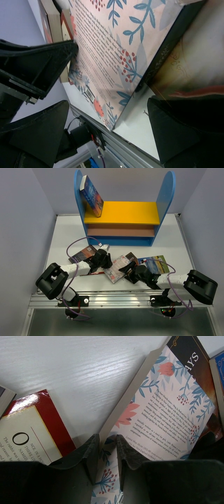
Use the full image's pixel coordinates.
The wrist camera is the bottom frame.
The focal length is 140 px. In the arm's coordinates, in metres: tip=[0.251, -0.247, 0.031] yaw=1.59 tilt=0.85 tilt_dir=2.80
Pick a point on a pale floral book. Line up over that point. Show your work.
Pale floral book: at (168, 413)
Going straight down, the gripper lands at: (107, 436)
Error right in the image ~ 0.074 m
Error up in the image ~ 0.025 m
Image right, in the arm's axes = (cos(yaw), sin(yaw)) = (cos(1.59), sin(1.59)) = (-0.019, 1.000)
Image up, in the arm's axes = (-sin(yaw), cos(yaw)) = (-1.000, -0.019)
Move = error right * image right + error up * image up = 0.074 * (-0.019, 1.000) + 0.025 * (-1.000, -0.019) = (-0.026, 0.074) m
Target = tip + move = (0.251, -0.247) + (-0.026, 0.074) = (0.225, -0.173) m
Distance to move = sqrt((-0.026)**2 + 0.074**2) = 0.078 m
Lined up before the move (within 0.02 m)? 0.078 >= 0.02, so no
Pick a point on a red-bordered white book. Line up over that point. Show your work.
Red-bordered white book: at (32, 434)
Going straight down, the gripper lands at: (107, 436)
Error right in the image ~ -0.073 m
Error up in the image ~ 0.007 m
Image right, in the arm's axes = (cos(yaw), sin(yaw)) = (cos(1.59), sin(1.59)) = (-0.019, 1.000)
Image up, in the arm's axes = (-sin(yaw), cos(yaw)) = (-1.000, -0.019)
Move = error right * image right + error up * image up = -0.073 * (-0.019, 1.000) + 0.007 * (-1.000, -0.019) = (-0.006, -0.073) m
Target = tip + move = (0.251, -0.247) + (-0.006, -0.073) = (0.245, -0.320) m
Distance to move = sqrt((-0.006)**2 + (-0.073)**2) = 0.073 m
Lined up before the move (within 0.02 m)? 0.073 >= 0.02, so no
